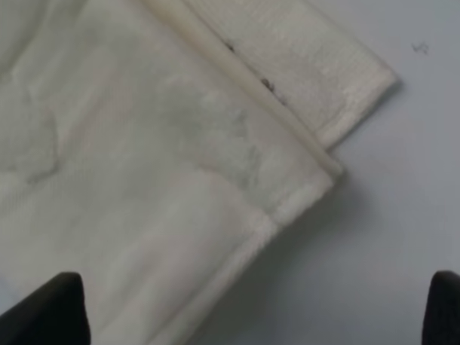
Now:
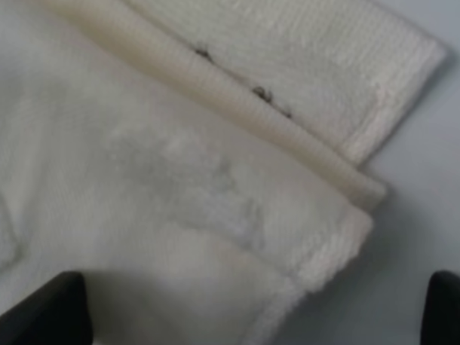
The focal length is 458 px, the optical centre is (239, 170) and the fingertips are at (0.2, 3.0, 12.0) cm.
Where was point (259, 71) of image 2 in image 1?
[267, 68]
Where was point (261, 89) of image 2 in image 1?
[267, 81]
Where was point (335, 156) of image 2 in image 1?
[311, 137]
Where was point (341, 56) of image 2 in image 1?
[327, 69]
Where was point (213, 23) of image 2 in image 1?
[242, 28]
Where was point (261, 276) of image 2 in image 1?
[246, 214]
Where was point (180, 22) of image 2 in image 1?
[218, 22]
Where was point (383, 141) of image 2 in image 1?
[345, 134]
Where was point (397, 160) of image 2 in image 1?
[353, 151]
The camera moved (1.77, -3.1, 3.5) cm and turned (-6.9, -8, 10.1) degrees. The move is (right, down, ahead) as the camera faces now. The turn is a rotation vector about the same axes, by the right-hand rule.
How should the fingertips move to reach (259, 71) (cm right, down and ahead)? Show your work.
Same point in image 1: (267, 68)
Lens distortion: small
Without the rotation = (267, 68) rotated by (6.9, 8, -10.1) degrees = (310, -3)
Parallax in y = -3 - 71 = -74 px
Pixels from centre = -3 - 170 = -173 px
Depth = (focal length * move down - pixels from centre * move ahead) / parallax = (458 * (-3.1) - (-173) * 3.5) / (-74) = (-1419.8 - (-605.5)) / (-74) = -814.3 / (-74) = 11.0 cm
Right of the camera = (x - centre x) * depth / focal length = (259 - 239) * 11.0 / 458 = 0.5 cm
Down from the camera = (y - centre y) * depth / focal length = (71 - 170) * 11.0 / 458 = -2.4 cm
Offset = (right, down, depth) - fingertips = (0.5, -2.4, 11.0) - (0.2, 3.0, 12.0) = (0.3, -5.4, -1.0) cm
Is that point where the fingertips would close? no
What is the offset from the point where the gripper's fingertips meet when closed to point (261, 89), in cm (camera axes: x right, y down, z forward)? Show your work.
Same point in image 1: (267, 81)
Lens distortion: small
Without the rotation = (267, 81) rotated by (6.9, 8, -10.1) degrees = (312, 11)
Parallax in y = 11 - 89 = -78 px
Pixels from centre = 11 - 170 = -159 px
Depth = (focal length * move down - pixels from centre * move ahead) / parallax = (458 * (-3.1) - (-159) * 3.5) / (-78) = (-1419.8 - (-556.5)) / (-78) = -863.3 / (-78) = 11.1 cm
Right of the camera = (x - centre x) * depth / focal length = (261 - 239) * 11.1 / 458 = 0.5 cm
Down from the camera = (y - centre y) * depth / focal length = (89 - 170) * 11.1 / 458 = -2.0 cm
Offset = (right, down, depth) - fingertips = (0.5, -2.0, 11.1) - (0.2, 3.0, 12.0) = (0.3, -5.0, -0.9) cm
Is that point where the fingertips would close? no
